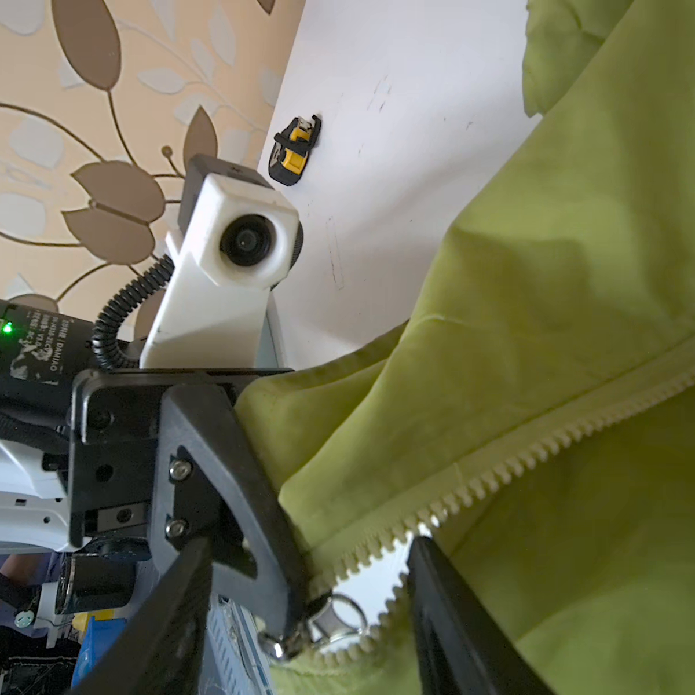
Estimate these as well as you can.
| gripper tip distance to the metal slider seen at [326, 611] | 20 mm |
